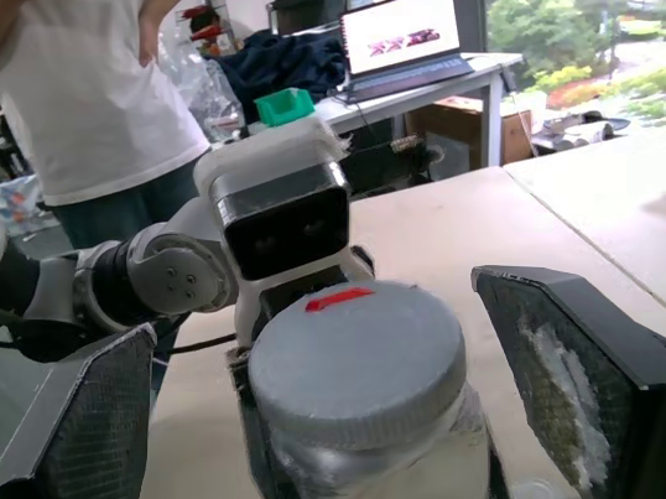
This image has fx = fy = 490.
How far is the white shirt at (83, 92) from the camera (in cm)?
109.6
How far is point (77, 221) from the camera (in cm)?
113.8
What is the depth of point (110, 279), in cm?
31.8
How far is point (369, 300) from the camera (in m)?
0.110
